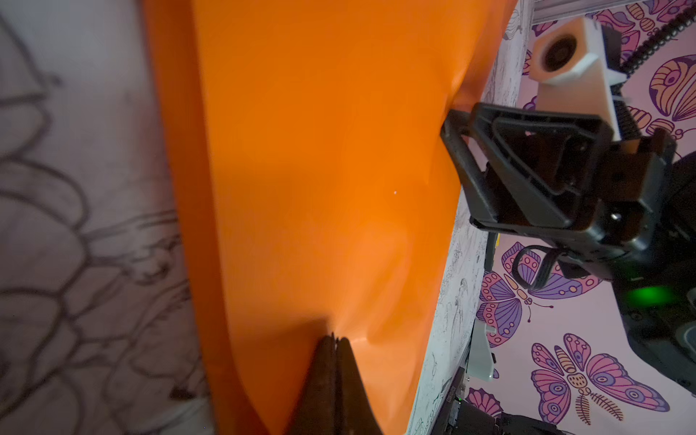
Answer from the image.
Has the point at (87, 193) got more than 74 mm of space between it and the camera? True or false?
false
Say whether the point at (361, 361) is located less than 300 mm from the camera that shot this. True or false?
true
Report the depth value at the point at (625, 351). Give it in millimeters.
499
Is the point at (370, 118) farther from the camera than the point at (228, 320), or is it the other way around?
point at (370, 118)
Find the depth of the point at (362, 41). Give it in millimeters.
70
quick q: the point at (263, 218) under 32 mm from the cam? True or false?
false
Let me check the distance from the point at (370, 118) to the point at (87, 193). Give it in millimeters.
71
